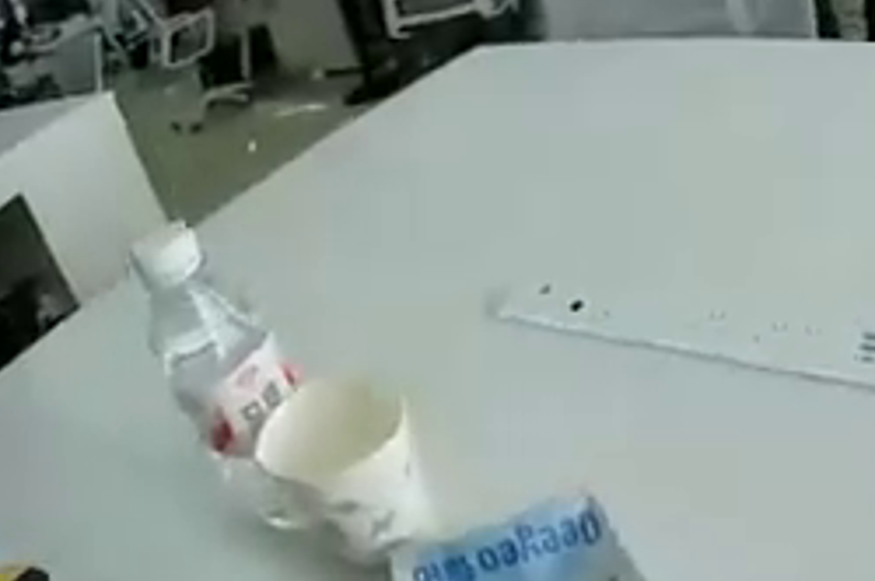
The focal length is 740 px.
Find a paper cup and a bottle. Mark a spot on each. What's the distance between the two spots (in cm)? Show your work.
Paper cup: pixel (334, 449), depth ~ 33.3 cm
Bottle: pixel (225, 369), depth ~ 34.1 cm
Offset in the image plane ~ 6.5 cm
Depth offset = 34.1 - 33.3 = 0.8 cm
Total distance = sqrt(offset in the image plane**2 + depth offset**2) = sqrt(6.5**2 + 0.8**2) = 6.5 cm
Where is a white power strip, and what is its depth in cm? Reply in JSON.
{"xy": [841, 351], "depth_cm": 40.0}
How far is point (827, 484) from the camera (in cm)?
32.6
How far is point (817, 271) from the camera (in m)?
0.471
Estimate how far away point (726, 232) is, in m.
0.541
